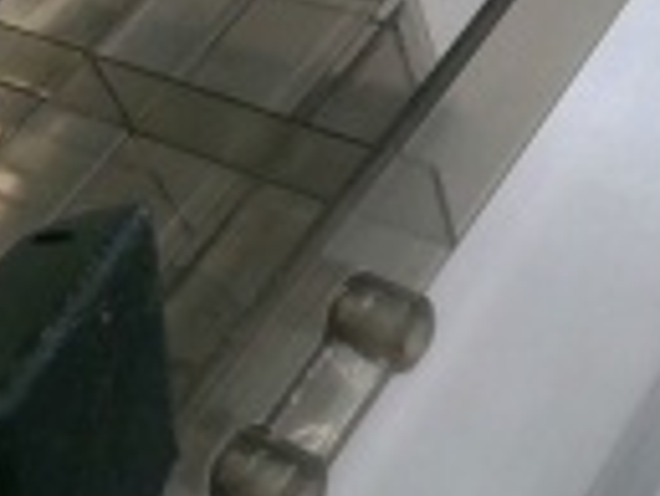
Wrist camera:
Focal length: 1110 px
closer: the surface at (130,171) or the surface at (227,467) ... The surface at (227,467)
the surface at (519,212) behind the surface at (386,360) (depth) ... 11.7 centimeters
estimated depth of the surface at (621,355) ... 22.2 centimeters
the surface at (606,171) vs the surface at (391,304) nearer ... The surface at (391,304)
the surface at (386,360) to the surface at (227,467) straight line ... 2.5 centimeters
